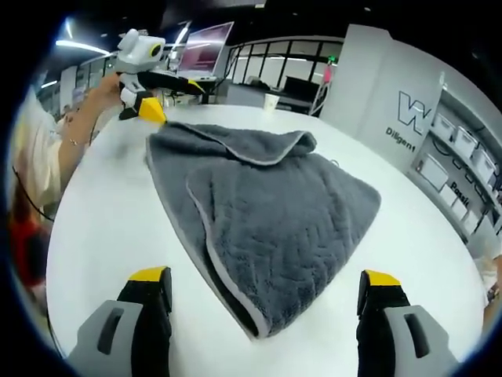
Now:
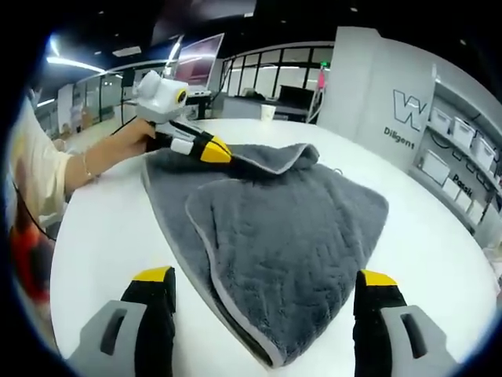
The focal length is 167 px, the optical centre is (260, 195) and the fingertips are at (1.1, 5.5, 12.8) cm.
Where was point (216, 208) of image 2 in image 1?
[214, 185]
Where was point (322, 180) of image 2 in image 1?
[318, 168]
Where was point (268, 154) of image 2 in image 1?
[267, 139]
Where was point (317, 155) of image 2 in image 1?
[314, 142]
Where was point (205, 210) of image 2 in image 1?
[204, 187]
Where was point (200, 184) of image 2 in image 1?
[200, 163]
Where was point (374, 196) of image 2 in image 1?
[367, 189]
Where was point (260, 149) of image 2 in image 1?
[260, 134]
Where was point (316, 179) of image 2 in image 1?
[312, 167]
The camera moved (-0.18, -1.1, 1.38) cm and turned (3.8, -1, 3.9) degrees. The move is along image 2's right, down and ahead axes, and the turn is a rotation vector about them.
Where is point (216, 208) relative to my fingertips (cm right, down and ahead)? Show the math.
Same point in image 1: (214, 185)
Lens distortion: small
With the camera's turn undone = (214, 185) rotated by (-3.8, 1, -3.9) degrees = (217, 199)
Shift in y = 199 - 208 = -9 px, too small to triangulate
Estimated depth: about 19.3 cm
Right of the camera: about -5.3 cm
Down from the camera: about 1.6 cm
From the fingertips = (right, down, depth) - fingertips = (-5.3, 1.6, 19.3) - (1.1, 5.5, 12.8) = (-6.4, -3.9, 6.5) cm
Between the fingers? no
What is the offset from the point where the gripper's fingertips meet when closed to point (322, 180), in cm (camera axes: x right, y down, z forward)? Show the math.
Same point in image 1: (318, 168)
Lens distortion: small
With the camera's turn undone = (318, 168) rotated by (-3.8, 1, -3.9) degrees = (319, 175)
Shift in y = 175 - 180 = -5 px, too small to triangulate
Estimated depth: about 29.6 cm
Right of the camera: about 11.7 cm
Down from the camera: about -2.8 cm
From the fingertips = (right, down, depth) - fingertips = (11.7, -2.8, 29.6) - (1.1, 5.5, 12.8) = (10.6, -8.3, 16.8) cm
Between the fingers? no
